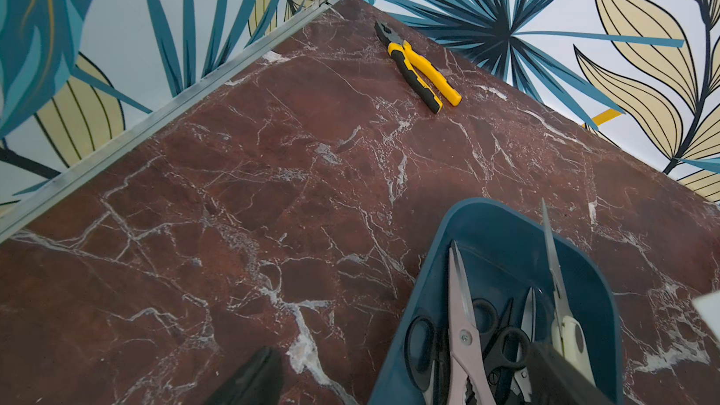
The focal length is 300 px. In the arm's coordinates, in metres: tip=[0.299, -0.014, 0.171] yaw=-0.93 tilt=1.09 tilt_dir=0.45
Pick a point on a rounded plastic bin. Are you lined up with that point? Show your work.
Rounded plastic bin: pixel (499, 239)
Spot straight below the gripper: (335, 380)
Error right in the picture ≈ 0.140 m
Error up in the picture ≈ 0.110 m
Picture right, in the arm's axes = (cos(yaw), sin(yaw)) = (cos(-0.93), sin(-0.93)) = (0.598, -0.802)
Picture up, in the arm's axes = (-sin(yaw), cos(yaw)) = (0.802, 0.598)
Move = error right × picture right + error up × picture up = 0.140 × (0.598, -0.802) + 0.110 × (0.802, 0.598) = (0.172, -0.047) m
New position = tip + move = (0.299, -0.014) + (0.172, -0.047) = (0.471, -0.061) m
Length of the move = √(0.172² + (-0.047)²) = 0.178 m
Lined up (within 0.02 m)? 0.178 ≥ 0.02, so no
